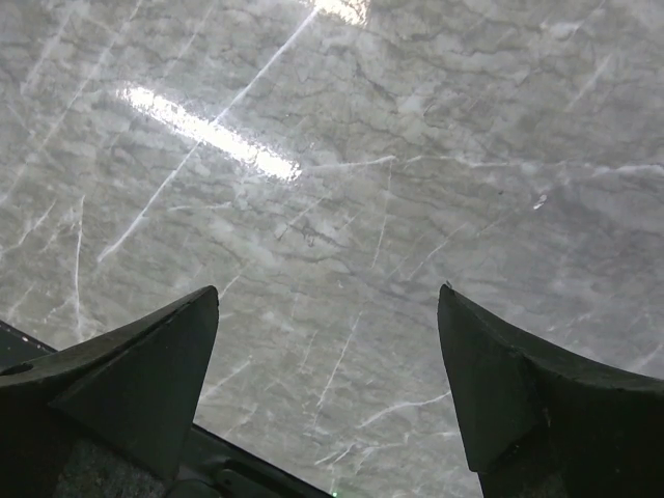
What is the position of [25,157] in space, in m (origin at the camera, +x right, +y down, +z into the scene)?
(-0.217, -0.062, 0.277)

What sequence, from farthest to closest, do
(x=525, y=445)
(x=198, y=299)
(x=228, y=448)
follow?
(x=228, y=448), (x=198, y=299), (x=525, y=445)

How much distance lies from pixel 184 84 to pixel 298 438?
0.264 m

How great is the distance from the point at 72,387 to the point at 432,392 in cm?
24.6

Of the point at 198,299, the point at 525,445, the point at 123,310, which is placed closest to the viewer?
the point at 525,445

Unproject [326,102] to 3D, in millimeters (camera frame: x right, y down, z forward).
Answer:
(-8, -80, 225)

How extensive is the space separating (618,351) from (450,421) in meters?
0.115

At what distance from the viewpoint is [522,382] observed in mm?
79

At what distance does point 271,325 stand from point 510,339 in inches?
8.33

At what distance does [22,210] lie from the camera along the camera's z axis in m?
0.294

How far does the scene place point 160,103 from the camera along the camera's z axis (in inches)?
9.62

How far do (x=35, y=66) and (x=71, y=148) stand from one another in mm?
52

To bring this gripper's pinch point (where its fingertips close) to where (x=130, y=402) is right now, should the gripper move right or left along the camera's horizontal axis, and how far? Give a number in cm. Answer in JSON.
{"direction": "left", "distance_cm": 4.1}

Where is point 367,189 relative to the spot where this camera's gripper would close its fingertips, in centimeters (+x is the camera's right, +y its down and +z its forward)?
(2.1, -5.2, 8.8)

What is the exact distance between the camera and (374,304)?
10.33 inches

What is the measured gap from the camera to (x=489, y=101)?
0.209 m

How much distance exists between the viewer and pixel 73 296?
31.2 cm

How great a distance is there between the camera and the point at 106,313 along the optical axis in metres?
0.312

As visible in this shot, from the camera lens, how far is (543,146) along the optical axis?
211mm

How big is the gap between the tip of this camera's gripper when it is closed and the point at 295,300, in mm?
127

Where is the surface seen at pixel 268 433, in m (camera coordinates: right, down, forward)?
(-0.057, 0.148, 0.320)

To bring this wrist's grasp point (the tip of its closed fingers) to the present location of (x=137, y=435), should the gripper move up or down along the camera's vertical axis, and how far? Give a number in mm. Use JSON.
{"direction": "down", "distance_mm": 25}

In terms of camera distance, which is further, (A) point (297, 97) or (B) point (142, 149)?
(B) point (142, 149)

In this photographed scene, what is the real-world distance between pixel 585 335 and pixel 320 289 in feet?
0.538

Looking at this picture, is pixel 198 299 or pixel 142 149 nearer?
pixel 198 299

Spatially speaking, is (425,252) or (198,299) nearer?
(198,299)

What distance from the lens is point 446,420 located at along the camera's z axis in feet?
0.926
